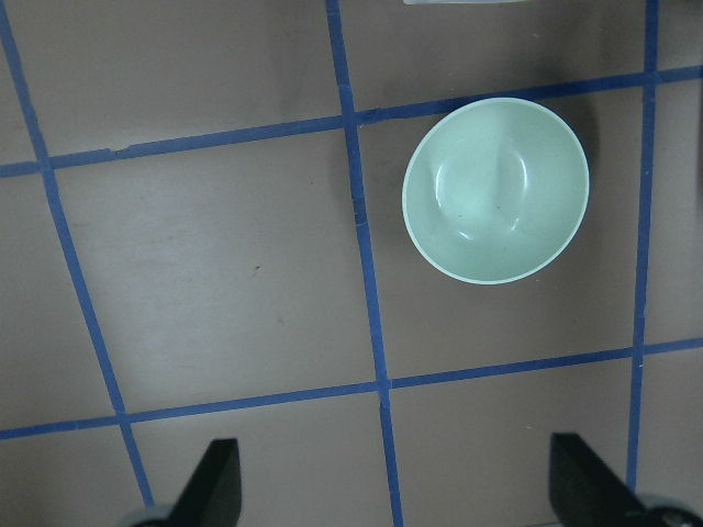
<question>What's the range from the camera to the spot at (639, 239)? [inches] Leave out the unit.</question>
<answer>17.4</answer>
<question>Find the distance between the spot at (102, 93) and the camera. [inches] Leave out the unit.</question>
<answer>15.4</answer>
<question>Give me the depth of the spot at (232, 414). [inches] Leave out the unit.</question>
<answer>18.9</answer>
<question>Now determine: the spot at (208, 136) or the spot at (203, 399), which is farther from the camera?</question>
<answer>spot at (203, 399)</answer>
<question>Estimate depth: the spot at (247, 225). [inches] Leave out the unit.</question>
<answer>16.8</answer>
